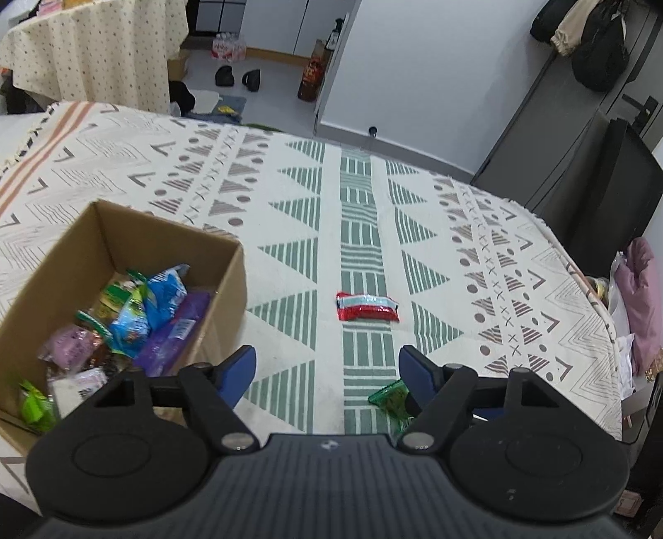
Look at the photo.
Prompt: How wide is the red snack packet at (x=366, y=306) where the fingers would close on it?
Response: Maybe 2.7 centimeters.

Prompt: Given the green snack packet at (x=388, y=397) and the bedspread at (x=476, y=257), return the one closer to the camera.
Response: It looks like the green snack packet is nearer.

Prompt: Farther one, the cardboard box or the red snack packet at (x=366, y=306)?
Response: The red snack packet is more distant.

